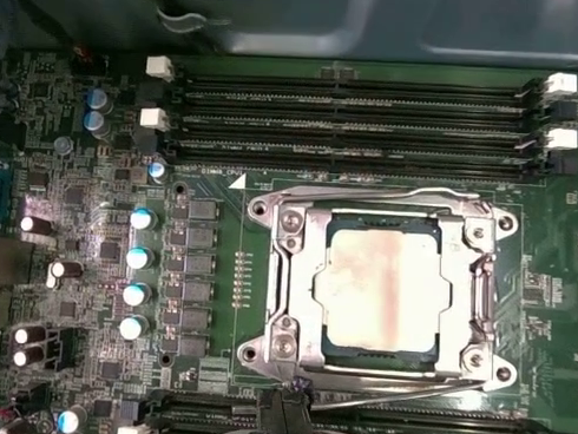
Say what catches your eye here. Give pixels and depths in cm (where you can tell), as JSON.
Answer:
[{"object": "cpu", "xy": [383, 291], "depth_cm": 17.4}, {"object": "thin wire lever", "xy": [386, 399]}]

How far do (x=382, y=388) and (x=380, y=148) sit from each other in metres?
0.092

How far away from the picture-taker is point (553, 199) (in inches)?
7.42

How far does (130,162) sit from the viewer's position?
0.186 metres

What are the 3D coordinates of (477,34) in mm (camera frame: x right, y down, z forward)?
(68, -66, 176)

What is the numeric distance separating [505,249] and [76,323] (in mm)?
170

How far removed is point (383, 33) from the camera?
177 mm

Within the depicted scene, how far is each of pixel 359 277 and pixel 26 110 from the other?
15.2 centimetres

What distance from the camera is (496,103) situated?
0.622 feet

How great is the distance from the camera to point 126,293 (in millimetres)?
171

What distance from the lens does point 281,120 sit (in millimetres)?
189

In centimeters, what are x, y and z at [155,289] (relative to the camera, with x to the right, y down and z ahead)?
(-5.3, 2.9, 18.0)

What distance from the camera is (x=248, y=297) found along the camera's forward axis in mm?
180

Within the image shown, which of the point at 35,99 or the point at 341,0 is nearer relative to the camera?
the point at 341,0

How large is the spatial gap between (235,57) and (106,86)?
5.5 centimetres

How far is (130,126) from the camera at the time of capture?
0.188 metres

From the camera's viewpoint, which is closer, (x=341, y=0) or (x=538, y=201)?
(x=341, y=0)
